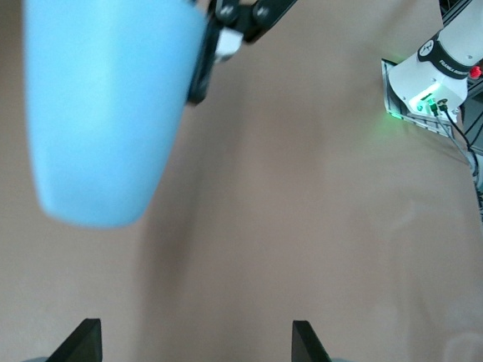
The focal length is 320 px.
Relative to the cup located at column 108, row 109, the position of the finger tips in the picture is lower.
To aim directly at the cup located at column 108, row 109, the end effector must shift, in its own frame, up.
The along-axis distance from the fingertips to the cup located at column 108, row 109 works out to 0.030 meters.
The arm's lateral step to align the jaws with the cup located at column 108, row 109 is 0.053 meters left.
